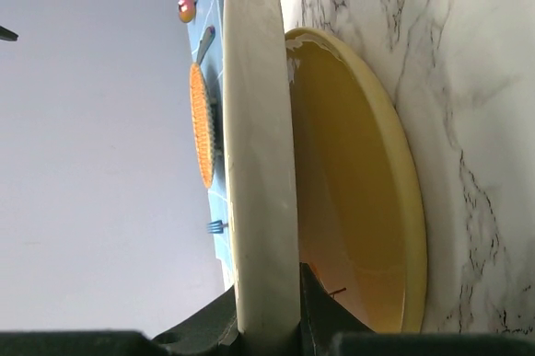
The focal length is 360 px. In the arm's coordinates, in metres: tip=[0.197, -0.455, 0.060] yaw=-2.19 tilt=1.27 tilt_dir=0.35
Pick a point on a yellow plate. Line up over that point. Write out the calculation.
Yellow plate: at (359, 198)
Where the gripper would land: (358, 258)
Offset right in the picture ≈ 0.003 m
Offset up in the picture ≈ 0.028 m
Picture right, in the arm's axes = (cos(yaw), sin(yaw)) = (cos(-2.19), sin(-2.19)) = (-0.580, -0.814)
Picture up, in the arm's axes = (-sin(yaw), cos(yaw)) = (0.814, -0.580)
Move = offset right × picture right + offset up × picture up = 0.003 × (-0.580, -0.814) + 0.028 × (0.814, -0.580) = (0.021, -0.019) m
Target = tip + move = (0.197, -0.455) + (0.021, -0.019) = (0.218, -0.474) m
Length of the move = √(0.021² + (-0.019)²) = 0.028 m
Lined up to begin with (within 0.02 m)? 0.028 ≥ 0.02, so no
